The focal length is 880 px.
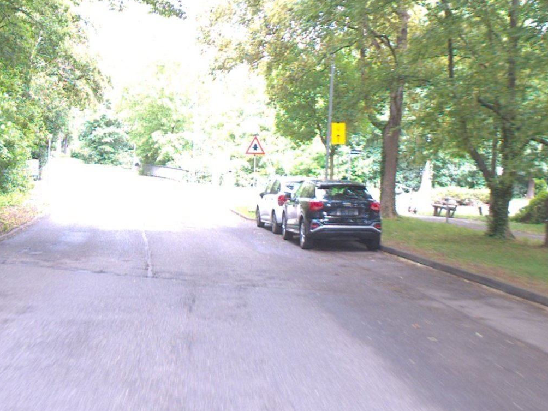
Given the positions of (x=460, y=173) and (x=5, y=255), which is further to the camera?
(x=460, y=173)

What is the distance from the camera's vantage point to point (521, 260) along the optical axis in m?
16.8

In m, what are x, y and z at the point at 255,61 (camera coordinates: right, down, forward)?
(-0.63, -4.74, 30.33)

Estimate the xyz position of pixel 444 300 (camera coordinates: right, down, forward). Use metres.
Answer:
(2.23, 1.19, 11.67)

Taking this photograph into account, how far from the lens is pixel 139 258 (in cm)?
1710

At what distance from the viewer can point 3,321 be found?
31.4 feet

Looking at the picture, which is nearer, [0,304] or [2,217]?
[0,304]

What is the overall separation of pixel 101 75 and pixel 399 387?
37.4 meters

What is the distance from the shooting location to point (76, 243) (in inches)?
789

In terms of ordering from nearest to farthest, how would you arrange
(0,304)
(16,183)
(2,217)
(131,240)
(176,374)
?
(176,374), (0,304), (131,240), (2,217), (16,183)

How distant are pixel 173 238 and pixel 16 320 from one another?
1244 centimetres

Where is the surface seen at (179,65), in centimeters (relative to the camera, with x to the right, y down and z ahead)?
(-797, -1126, 7416)

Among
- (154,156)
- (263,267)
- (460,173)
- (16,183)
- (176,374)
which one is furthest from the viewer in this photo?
(154,156)

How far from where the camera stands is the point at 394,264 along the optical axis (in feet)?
55.1

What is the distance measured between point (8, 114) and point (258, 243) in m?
14.4

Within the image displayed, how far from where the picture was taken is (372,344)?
848 cm

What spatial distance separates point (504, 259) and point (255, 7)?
19149mm

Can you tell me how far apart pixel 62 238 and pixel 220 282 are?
28.3ft

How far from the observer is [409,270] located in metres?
15.7

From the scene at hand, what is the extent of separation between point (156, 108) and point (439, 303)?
6638 centimetres

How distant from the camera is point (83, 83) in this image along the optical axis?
41.7 meters

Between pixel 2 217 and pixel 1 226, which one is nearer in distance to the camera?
pixel 1 226

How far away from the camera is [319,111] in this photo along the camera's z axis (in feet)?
124
